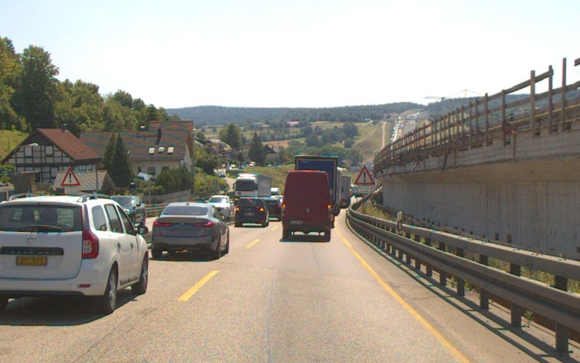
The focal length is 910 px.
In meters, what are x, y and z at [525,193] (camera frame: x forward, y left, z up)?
(30.65, -7.96, -0.39)

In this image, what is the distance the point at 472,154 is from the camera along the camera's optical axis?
3430 centimetres

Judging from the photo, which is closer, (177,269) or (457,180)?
(177,269)

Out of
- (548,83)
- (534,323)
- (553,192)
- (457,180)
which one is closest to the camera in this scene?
(534,323)

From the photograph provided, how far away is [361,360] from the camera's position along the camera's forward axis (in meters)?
8.79

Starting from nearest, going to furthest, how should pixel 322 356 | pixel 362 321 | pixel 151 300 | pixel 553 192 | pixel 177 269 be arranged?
pixel 322 356, pixel 362 321, pixel 151 300, pixel 177 269, pixel 553 192

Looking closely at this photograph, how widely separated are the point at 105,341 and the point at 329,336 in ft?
8.17

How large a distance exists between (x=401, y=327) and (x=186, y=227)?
12283 millimetres

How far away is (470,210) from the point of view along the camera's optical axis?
40159 millimetres

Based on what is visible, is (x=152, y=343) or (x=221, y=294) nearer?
(x=152, y=343)

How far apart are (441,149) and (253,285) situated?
84.0ft

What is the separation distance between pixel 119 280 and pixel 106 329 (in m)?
1.86

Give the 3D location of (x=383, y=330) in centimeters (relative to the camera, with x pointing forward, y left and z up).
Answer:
(1086, -113, -171)

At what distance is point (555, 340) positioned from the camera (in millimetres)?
10242

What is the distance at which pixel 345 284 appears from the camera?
1712 centimetres

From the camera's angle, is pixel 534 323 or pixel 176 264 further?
pixel 176 264

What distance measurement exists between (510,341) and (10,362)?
540 cm

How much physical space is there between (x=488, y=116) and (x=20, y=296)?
2263 centimetres

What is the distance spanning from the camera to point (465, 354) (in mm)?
9164

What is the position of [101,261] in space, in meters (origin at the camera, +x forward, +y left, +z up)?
(11.44, 2.39, -0.95)

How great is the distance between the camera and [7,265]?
10.9m

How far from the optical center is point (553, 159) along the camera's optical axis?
23.8 metres

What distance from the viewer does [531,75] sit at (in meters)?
25.0
